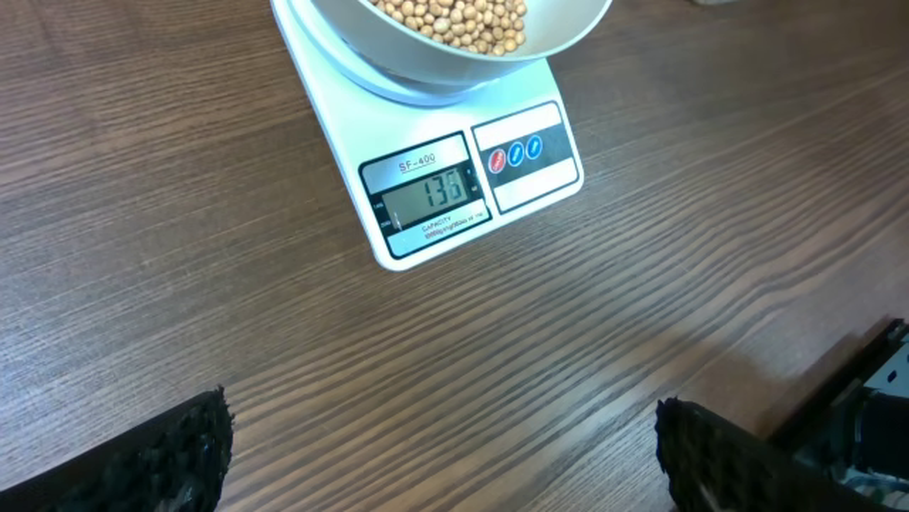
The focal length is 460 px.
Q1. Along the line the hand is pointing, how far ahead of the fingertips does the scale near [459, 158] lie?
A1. about 19.5 centimetres

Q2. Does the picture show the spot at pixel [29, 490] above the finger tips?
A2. no

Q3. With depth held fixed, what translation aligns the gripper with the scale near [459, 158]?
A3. right by 0.3 centimetres, up by 0.6 centimetres

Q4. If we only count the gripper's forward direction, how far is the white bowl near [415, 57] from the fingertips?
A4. about 14.0 centimetres

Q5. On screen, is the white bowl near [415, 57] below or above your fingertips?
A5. above

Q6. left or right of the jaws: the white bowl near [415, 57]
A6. left

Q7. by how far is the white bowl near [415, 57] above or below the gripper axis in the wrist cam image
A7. up by 6.2 centimetres

